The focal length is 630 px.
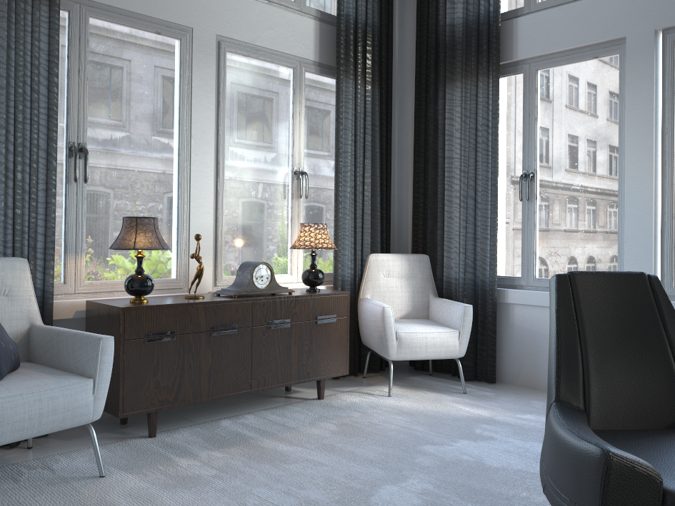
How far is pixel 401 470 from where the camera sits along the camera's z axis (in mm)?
2519

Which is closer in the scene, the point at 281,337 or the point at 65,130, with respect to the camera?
the point at 65,130

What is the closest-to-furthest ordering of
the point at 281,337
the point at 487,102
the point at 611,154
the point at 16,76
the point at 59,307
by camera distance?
1. the point at 16,76
2. the point at 59,307
3. the point at 281,337
4. the point at 611,154
5. the point at 487,102

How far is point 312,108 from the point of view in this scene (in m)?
4.15

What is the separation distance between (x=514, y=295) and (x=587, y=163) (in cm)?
93

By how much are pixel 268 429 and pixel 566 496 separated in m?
1.73

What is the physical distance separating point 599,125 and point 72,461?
3273 millimetres

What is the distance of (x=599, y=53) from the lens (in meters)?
3.69

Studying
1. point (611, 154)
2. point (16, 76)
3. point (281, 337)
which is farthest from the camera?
point (611, 154)

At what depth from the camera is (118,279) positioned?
3.26 metres

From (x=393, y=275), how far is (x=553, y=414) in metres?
2.43

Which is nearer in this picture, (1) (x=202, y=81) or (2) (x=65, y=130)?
(2) (x=65, y=130)

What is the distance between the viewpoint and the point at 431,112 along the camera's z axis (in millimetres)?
4395

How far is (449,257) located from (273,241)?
1228 millimetres

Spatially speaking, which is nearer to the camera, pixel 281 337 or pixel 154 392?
pixel 154 392

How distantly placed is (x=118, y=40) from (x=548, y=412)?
268 cm

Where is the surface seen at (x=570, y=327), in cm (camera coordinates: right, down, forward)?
(76, 24, 207)

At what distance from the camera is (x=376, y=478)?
244cm

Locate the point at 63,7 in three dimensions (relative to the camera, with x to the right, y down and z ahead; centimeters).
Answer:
(-132, -118, 299)

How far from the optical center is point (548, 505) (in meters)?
2.23

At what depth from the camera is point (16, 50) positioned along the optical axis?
2.71 meters

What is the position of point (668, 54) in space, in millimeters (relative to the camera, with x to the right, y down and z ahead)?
(1795, -1078, 3422)

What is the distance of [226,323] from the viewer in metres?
3.11
